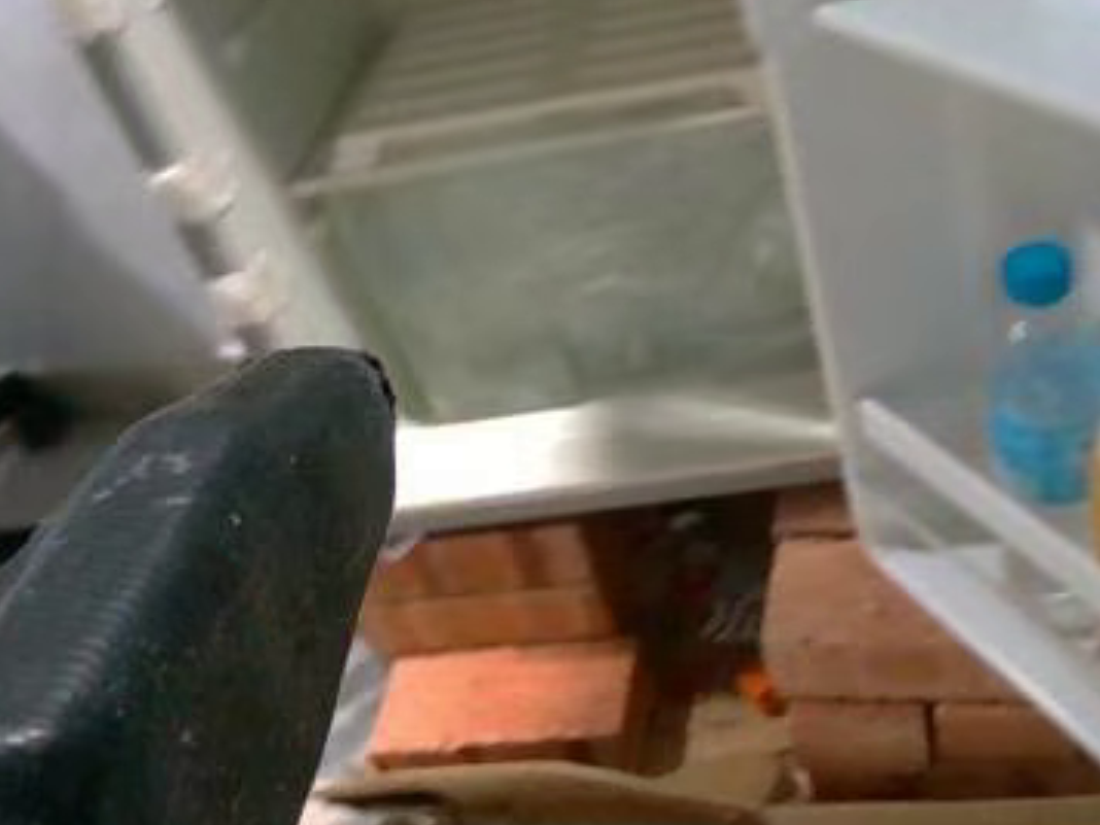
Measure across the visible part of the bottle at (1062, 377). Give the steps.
Physical span: about 10.2 cm
Endpoints: (1049, 505), (1072, 280)
Span in the image = sqrt((1072 - 1049)^2 + (505 - 280)^2) = 226 px
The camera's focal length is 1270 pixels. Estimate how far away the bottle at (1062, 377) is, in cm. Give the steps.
Depth = focal length * physical span / span in the image = 1270 * 10.2 / 226 = 57.3 cm
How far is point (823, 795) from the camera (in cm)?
87.0
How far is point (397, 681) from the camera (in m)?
1.000
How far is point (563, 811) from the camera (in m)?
0.933
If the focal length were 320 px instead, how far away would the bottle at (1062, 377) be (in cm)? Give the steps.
Depth = focal length * physical span / span in the image = 320 * 10.2 / 226 = 14.4 cm
